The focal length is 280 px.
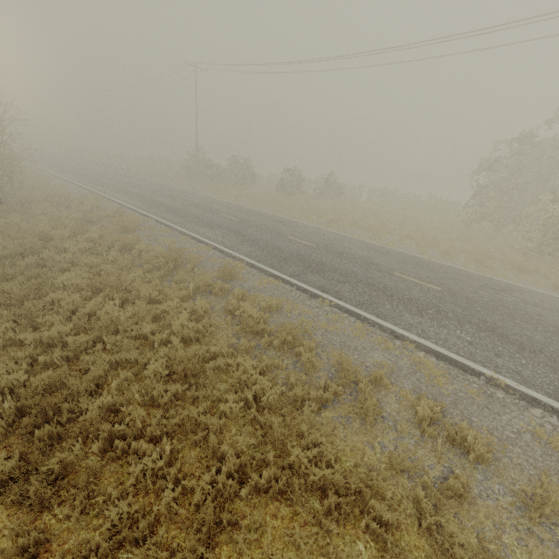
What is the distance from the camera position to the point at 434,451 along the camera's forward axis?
487cm

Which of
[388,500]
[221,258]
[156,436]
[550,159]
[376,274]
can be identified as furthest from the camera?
[550,159]

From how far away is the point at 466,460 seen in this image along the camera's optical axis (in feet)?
15.6

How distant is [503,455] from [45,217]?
20325 millimetres

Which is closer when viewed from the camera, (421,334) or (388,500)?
(388,500)

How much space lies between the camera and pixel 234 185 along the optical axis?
3067 cm

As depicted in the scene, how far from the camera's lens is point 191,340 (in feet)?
23.7

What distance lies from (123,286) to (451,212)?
1025 inches

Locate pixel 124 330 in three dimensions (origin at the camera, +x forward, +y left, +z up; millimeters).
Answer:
(7180, 3982, -1313)

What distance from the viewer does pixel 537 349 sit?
7.34 metres

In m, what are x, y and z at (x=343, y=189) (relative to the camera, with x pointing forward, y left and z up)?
(30.36, -6.97, 9.72)

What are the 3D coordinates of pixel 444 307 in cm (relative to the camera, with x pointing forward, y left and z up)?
(901, -531, -91)

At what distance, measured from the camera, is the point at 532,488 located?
14.0 feet

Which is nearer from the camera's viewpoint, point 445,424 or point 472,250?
point 445,424

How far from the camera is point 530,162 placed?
17250 mm

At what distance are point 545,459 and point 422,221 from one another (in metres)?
19.4

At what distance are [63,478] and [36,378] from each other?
2080mm

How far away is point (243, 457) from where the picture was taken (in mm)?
4723

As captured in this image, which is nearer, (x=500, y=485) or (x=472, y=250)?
(x=500, y=485)

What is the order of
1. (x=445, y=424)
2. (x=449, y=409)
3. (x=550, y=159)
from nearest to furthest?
(x=445, y=424), (x=449, y=409), (x=550, y=159)
